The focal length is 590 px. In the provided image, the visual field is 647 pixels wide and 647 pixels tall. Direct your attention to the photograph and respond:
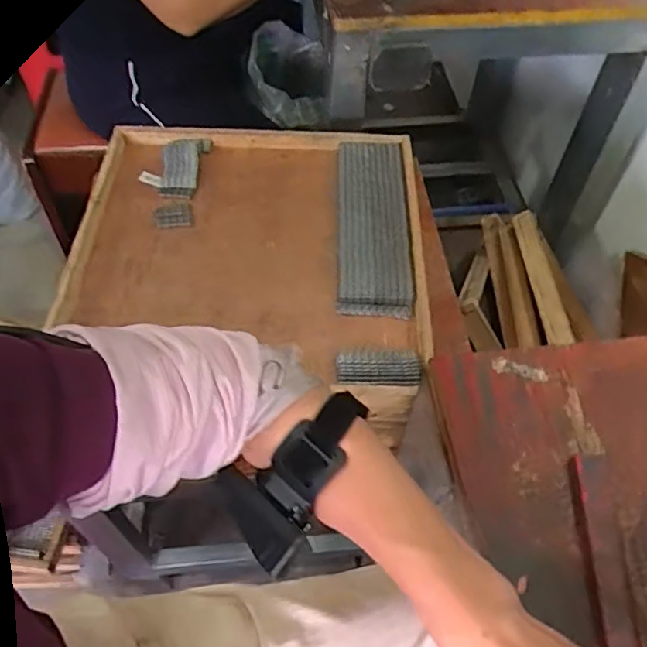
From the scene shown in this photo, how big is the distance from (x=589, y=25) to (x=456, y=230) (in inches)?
19.08

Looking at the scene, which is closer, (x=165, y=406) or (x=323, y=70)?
(x=165, y=406)

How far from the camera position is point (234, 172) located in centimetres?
80.0

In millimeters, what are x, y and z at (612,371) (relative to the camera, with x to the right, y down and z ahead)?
(219, 37, 448)

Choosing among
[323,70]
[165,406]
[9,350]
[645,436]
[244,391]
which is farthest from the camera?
[323,70]

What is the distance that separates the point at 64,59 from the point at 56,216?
39.0cm

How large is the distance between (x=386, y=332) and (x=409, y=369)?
0.056 meters

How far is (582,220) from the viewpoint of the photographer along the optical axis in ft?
3.614

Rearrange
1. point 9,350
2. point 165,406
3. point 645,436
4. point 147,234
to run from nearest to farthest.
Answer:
point 9,350 → point 165,406 → point 645,436 → point 147,234

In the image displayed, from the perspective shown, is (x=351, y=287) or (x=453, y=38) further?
(x=453, y=38)

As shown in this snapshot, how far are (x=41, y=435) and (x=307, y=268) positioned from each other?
0.456 m

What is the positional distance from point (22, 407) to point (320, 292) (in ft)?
1.392

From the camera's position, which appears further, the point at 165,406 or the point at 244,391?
the point at 244,391

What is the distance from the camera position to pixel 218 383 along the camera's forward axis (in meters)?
0.340

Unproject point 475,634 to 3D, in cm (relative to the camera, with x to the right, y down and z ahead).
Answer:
(7.4, 15.0, 28.6)

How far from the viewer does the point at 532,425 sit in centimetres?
42.2

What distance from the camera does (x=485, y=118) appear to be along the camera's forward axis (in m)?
1.444

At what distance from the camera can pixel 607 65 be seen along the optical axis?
0.898 metres

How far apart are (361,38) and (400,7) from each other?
2.49 inches

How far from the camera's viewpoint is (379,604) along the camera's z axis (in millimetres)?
542

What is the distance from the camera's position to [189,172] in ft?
2.713

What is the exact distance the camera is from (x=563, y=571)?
0.363 m

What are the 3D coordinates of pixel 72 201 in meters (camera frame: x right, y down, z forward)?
(-0.519, -0.252, 1.222)
